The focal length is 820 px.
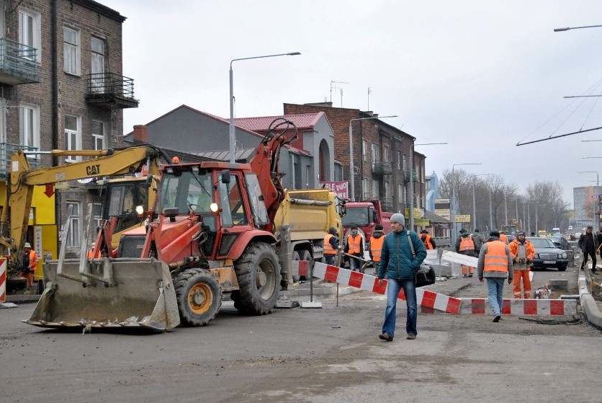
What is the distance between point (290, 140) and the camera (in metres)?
16.7

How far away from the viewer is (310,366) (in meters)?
9.18

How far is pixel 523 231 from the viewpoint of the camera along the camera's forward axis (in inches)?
814

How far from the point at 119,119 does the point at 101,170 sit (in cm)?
1725

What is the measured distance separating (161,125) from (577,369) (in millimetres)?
42766

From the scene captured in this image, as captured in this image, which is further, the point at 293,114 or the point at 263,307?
the point at 293,114

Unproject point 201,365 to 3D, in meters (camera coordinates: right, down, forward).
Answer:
(-1.13, 1.86, 9.31)

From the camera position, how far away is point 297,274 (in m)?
17.8

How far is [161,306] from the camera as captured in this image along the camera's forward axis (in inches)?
477

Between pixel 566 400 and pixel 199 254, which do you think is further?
pixel 199 254

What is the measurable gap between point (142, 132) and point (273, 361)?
1278 inches

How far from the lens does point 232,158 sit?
27891mm

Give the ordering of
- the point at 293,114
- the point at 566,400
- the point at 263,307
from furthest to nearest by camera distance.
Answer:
the point at 293,114 > the point at 263,307 > the point at 566,400

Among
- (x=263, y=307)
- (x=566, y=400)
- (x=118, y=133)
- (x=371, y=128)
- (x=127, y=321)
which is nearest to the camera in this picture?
(x=566, y=400)

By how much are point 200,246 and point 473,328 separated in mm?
4765

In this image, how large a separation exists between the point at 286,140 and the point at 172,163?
3186mm

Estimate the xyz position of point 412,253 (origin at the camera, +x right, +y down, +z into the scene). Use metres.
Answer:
(1.60, 0.75, 11.85)

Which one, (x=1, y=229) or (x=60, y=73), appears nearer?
(x=1, y=229)

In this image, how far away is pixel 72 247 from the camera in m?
30.4

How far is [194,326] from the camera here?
13.1 meters

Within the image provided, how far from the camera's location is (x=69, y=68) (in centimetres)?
3061

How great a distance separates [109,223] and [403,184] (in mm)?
66024

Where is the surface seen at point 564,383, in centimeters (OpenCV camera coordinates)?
(256, 177, 801)
